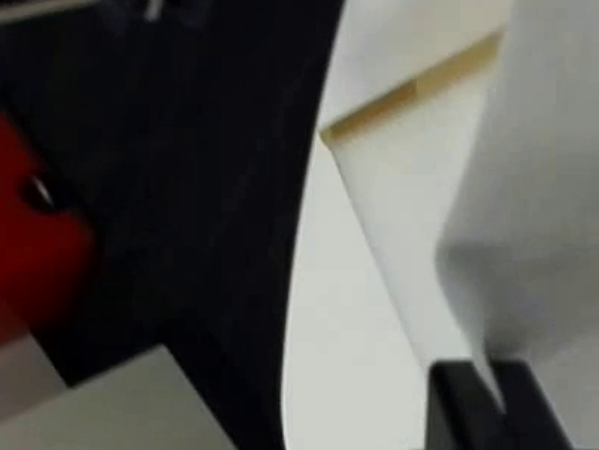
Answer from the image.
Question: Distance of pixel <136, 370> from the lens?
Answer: 192.8 centimeters

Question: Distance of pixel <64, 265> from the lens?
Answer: 216.9 centimeters

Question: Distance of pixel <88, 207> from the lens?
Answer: 216.8 centimeters

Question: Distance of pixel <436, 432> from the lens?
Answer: 15.4 centimeters

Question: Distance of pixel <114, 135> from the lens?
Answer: 202.6 centimeters

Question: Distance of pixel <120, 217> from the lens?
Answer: 209.7 centimeters

